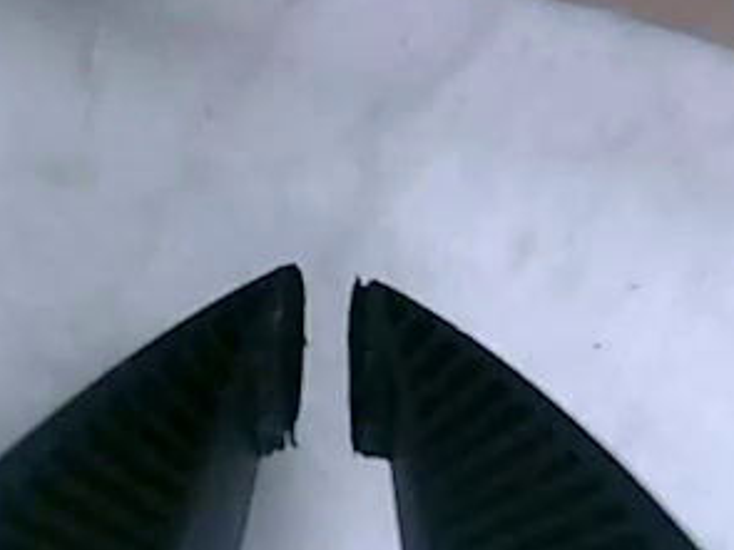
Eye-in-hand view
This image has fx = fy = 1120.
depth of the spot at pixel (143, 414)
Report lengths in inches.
4.5

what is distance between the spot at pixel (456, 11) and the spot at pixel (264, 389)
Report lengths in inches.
2.5

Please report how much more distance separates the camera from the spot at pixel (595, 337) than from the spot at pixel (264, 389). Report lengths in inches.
0.9

